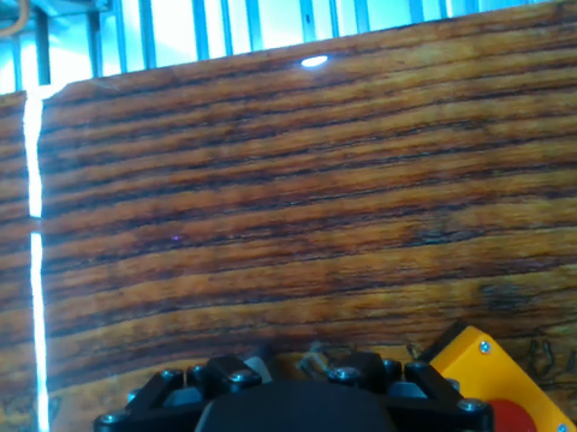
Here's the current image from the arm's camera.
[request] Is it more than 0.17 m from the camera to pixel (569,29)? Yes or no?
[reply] yes
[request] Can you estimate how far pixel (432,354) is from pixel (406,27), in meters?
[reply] 0.234 m
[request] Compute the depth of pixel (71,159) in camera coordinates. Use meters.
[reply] 0.407 m
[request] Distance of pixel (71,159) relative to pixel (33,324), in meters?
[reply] 0.124 m
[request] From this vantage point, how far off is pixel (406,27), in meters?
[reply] 0.395 m
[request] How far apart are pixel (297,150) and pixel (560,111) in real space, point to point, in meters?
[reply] 0.191 m
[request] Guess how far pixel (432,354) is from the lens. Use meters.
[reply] 0.364 m
